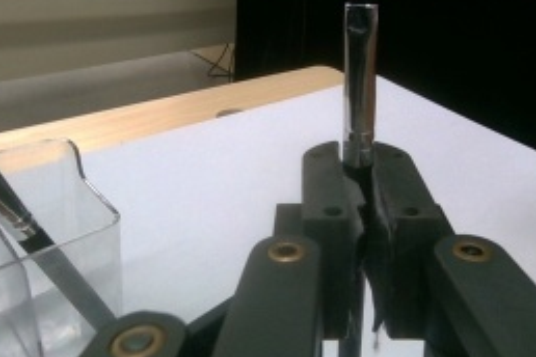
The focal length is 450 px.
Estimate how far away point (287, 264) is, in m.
0.067
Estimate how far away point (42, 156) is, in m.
0.225
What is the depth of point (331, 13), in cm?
141.4
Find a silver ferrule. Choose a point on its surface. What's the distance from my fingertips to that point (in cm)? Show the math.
Where the fingertips would meet: pixel (348, 181), depth ≈ 11.4 cm
Silver ferrule: pixel (360, 19), depth ≈ 8.7 cm
Ahead = object depth - fingertip depth = 8.7 - 11.4 = -2.7 cm
Right of the fingertips ≈ 0.0 cm
Down from the fingertips ≈ -3.3 cm
Distance = √(ahead² + right² + down²) = √((-2.7)² + 0.0² + (-3.3)²) = 4.3 cm
